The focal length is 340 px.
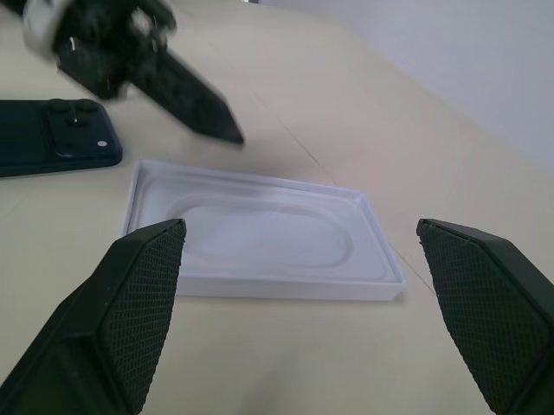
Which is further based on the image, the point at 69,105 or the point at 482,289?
the point at 69,105

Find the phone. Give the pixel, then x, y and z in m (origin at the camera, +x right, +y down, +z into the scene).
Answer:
(52, 135), at (-0.157, -0.051, 0.241)

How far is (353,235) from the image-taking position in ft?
0.838

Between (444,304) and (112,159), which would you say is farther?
(112,159)

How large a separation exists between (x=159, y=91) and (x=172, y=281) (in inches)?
5.14

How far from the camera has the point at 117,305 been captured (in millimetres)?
61

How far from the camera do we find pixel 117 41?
168mm

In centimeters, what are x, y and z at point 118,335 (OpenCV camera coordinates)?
(-2.8, 2.3, 6.1)

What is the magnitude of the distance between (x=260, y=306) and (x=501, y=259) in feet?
0.464

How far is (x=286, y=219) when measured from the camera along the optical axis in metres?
0.250

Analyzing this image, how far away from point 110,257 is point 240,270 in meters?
0.138

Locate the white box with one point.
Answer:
(260, 238)

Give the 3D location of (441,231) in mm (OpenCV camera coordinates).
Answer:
(44, 6, 89)

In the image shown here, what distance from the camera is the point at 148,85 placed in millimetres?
181

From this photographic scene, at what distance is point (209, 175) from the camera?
25.6 cm

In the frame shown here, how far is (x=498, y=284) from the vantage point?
2.62 inches

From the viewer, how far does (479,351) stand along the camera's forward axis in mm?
72

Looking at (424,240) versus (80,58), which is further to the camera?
(80,58)
